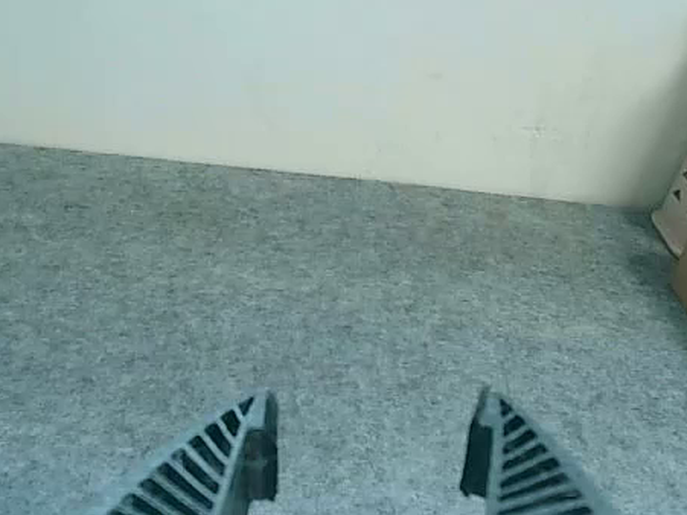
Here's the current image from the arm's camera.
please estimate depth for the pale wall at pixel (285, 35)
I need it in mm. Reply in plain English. 493mm, roughly.
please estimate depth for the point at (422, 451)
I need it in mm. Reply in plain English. 338mm, roughly.
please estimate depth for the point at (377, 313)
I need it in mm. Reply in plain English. 418mm, roughly.
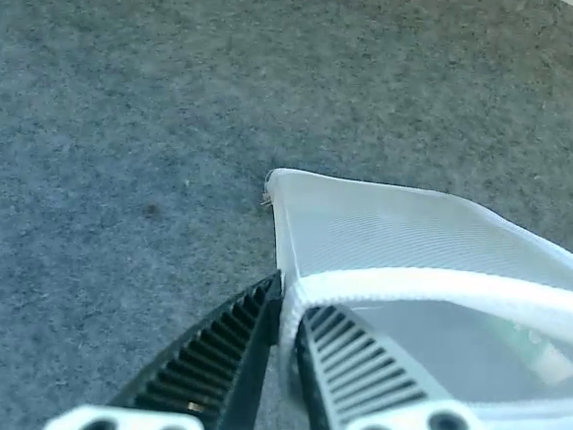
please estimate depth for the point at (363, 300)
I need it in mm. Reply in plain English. 112mm, roughly.
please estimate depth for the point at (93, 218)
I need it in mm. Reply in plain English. 295mm, roughly.
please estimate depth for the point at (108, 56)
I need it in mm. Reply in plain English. 346mm, roughly.
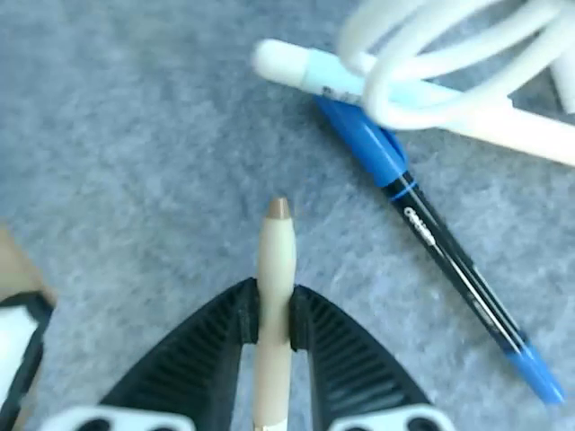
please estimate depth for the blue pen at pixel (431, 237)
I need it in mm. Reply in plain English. 147mm, roughly.
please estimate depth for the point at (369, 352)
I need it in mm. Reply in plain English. 96mm, roughly.
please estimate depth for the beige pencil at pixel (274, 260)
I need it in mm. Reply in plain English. 122mm, roughly.
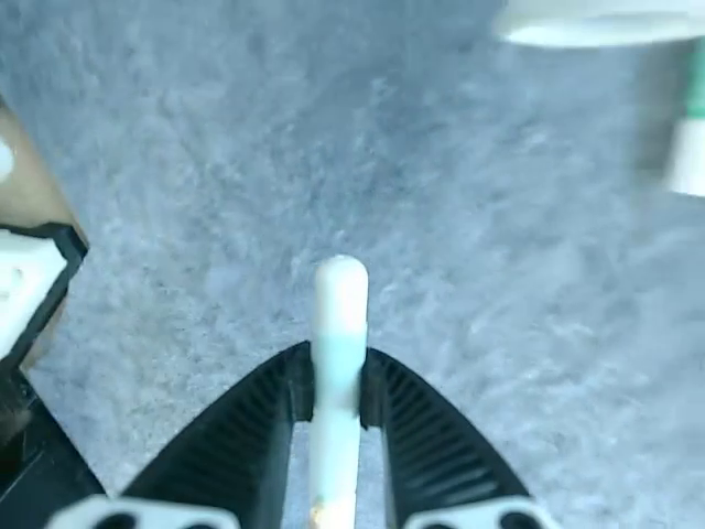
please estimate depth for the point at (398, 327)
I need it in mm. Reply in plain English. 183mm, roughly.
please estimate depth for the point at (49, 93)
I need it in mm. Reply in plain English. 154mm, roughly.
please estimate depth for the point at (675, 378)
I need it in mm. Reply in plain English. 191mm, roughly.
